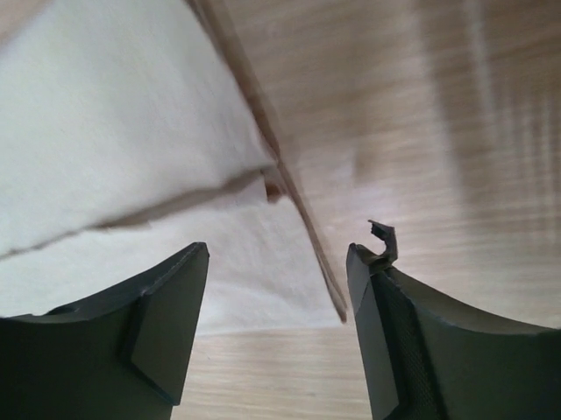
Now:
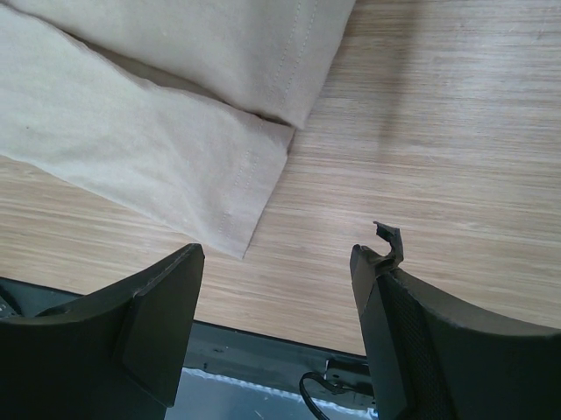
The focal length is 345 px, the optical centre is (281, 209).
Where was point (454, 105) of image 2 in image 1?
hidden
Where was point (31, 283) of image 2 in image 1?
out of view
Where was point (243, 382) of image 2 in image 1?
out of view
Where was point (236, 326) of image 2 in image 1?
out of view
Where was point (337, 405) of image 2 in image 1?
out of view
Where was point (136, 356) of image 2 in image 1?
on the gripper
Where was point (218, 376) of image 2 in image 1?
out of view
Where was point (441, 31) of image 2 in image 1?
hidden
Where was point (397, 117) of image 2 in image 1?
hidden
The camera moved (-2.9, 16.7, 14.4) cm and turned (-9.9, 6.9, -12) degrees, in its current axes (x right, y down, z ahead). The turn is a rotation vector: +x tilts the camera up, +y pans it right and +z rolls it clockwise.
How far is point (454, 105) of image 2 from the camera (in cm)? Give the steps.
Same point in image 1: hidden, so can't triangulate
Depth by eye ≈ 15.4 cm
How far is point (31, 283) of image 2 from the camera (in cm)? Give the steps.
Same point in image 1: out of view, so can't triangulate
Depth by eye ≈ 40.3 cm
